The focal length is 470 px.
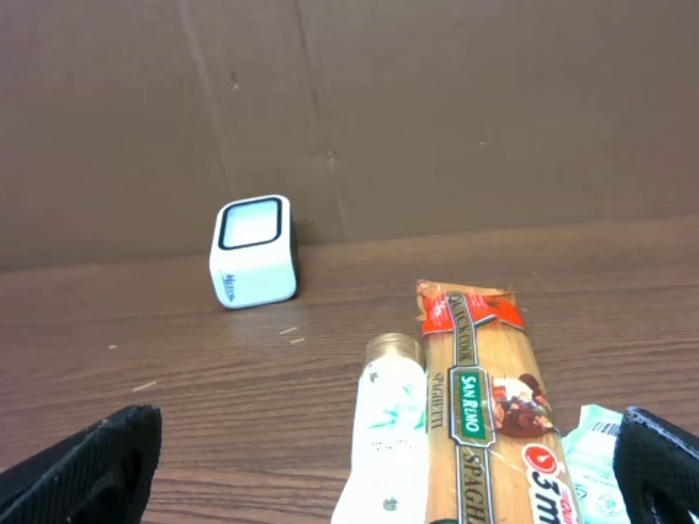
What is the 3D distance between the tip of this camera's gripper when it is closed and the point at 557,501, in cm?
17.8

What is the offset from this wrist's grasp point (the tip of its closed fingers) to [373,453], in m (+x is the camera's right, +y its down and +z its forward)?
(0.008, 0.078, 0.184)

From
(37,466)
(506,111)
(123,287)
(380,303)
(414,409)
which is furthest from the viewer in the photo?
(123,287)

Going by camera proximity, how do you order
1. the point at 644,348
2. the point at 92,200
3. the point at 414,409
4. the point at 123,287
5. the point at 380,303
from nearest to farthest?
the point at 414,409 < the point at 644,348 < the point at 380,303 < the point at 123,287 < the point at 92,200

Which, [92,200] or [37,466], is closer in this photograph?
[37,466]

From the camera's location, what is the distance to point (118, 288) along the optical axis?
2.156ft

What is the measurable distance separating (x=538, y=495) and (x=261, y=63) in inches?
21.37

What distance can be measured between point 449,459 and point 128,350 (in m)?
0.38

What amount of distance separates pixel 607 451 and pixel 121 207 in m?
0.69

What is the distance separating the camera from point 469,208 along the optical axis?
0.61m

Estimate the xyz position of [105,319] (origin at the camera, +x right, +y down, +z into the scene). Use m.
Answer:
(-0.288, 0.068, 0.582)

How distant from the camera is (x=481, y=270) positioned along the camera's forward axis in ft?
1.70

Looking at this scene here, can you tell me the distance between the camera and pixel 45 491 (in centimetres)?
6.9

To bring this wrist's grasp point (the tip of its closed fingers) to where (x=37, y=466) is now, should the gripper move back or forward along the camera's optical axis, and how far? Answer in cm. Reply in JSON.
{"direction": "back", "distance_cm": 2.3}

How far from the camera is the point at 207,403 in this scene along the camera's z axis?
40.4cm

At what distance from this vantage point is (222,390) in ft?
1.36

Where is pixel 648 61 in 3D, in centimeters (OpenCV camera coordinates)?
(32.7, -21.9, 48.8)

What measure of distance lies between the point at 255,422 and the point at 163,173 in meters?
0.44

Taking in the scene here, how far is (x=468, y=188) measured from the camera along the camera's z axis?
1.951 feet

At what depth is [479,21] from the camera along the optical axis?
1.668 ft

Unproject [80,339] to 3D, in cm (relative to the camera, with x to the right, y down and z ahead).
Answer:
(-29.8, 8.7, 54.8)

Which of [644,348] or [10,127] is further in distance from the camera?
[10,127]

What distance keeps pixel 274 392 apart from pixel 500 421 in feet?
0.65

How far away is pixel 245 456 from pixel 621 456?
30.1 cm

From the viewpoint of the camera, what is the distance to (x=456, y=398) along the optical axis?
0.971 feet

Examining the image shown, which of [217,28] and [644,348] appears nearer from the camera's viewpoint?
[644,348]

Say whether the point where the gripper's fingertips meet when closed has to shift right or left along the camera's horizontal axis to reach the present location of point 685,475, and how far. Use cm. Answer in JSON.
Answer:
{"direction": "right", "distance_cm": 4.5}
